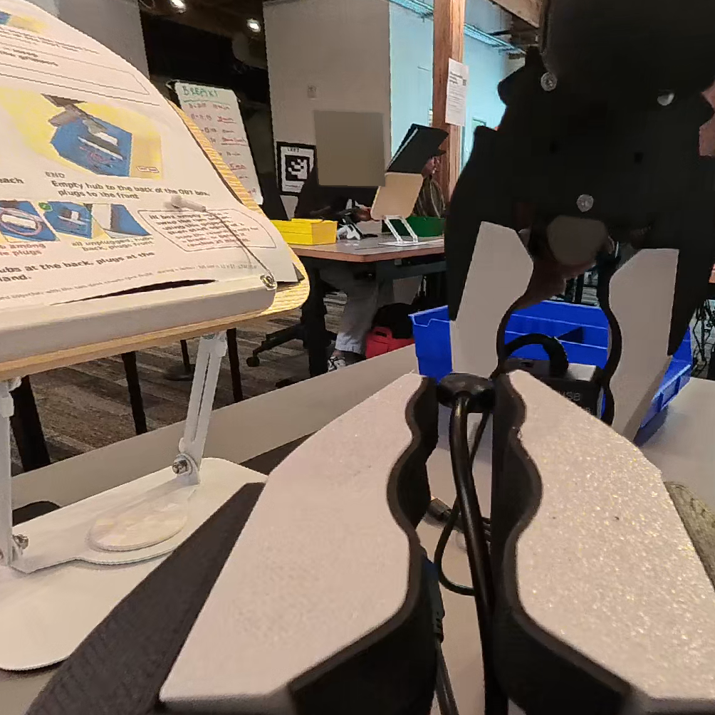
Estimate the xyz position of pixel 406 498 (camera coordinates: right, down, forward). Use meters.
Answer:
(0.009, 0.024, 0.093)

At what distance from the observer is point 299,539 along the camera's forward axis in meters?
0.083

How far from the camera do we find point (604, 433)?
97mm

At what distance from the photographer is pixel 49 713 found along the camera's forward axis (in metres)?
0.064

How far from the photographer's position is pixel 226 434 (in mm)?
627

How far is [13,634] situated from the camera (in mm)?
347

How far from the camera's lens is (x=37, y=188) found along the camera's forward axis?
0.404 meters

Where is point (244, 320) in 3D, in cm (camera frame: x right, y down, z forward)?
(-7.4, -2.1, 43.7)

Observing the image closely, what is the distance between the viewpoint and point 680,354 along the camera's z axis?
0.643m

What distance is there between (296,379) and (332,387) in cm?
251.9

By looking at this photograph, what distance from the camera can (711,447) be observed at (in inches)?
21.18

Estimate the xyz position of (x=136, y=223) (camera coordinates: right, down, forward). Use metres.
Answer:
(-0.139, -0.082, 0.431)

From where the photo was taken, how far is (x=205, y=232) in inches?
17.62
